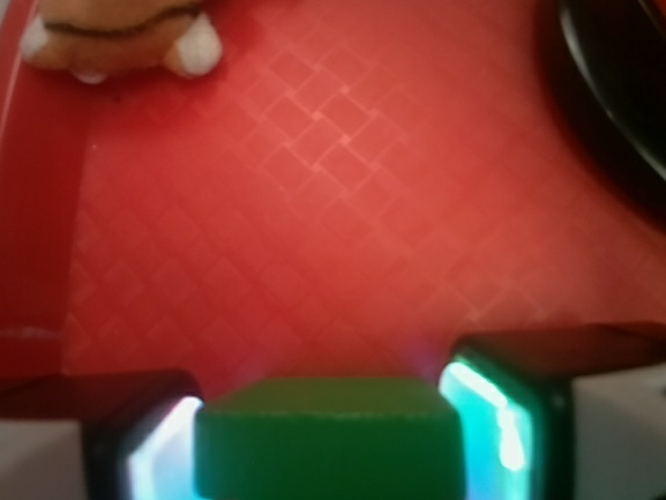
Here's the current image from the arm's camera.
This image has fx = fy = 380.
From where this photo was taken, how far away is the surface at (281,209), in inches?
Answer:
2.9 in
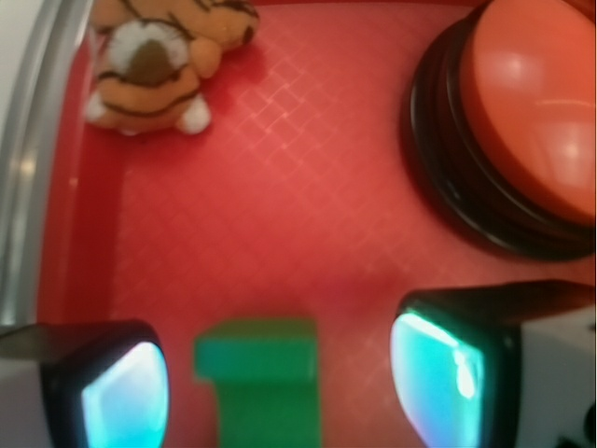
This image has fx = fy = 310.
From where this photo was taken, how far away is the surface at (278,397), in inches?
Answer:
3.1 in
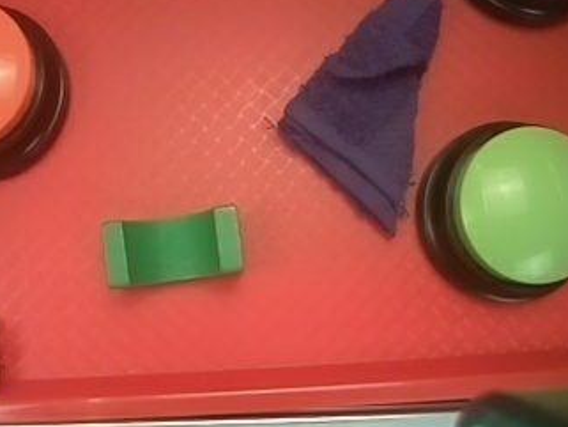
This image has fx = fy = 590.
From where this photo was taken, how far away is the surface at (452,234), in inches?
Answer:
10.9 in
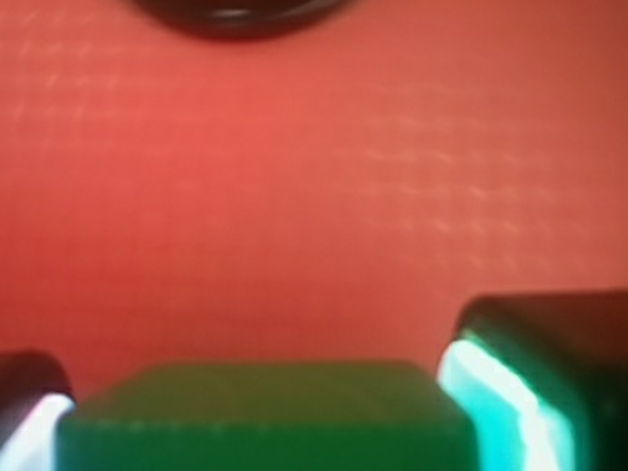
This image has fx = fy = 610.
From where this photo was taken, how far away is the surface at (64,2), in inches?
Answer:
5.7 in
